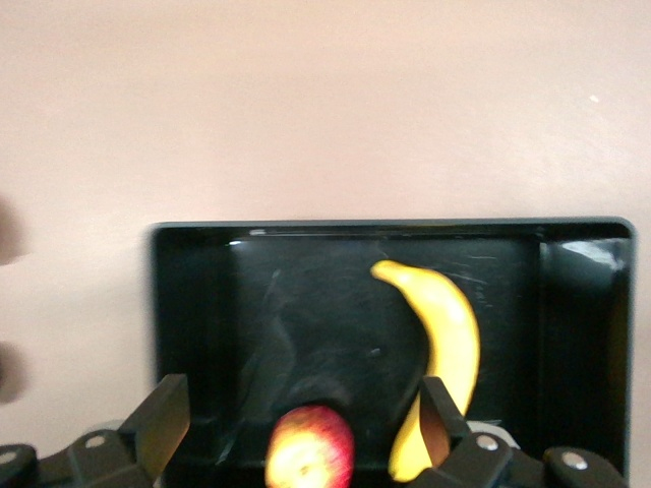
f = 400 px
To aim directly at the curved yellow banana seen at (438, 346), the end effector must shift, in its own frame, down.
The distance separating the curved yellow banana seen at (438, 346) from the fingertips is 18.8 cm.
